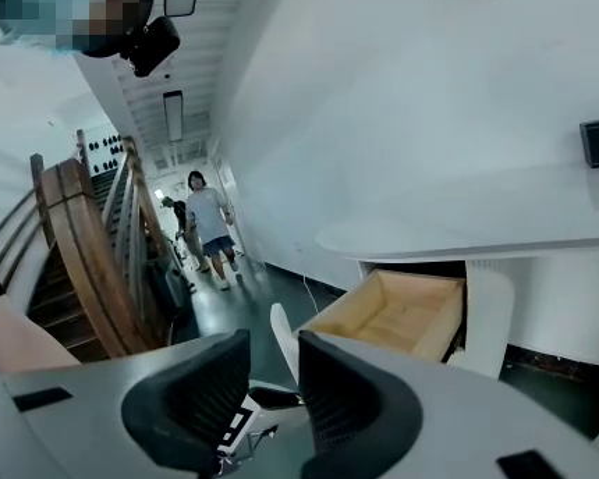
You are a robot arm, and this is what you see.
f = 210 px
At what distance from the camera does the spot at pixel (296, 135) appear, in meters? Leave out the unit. 1.37
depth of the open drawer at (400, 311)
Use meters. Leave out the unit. 0.45
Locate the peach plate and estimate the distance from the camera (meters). not visible
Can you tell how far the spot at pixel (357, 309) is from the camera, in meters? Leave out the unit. 0.45
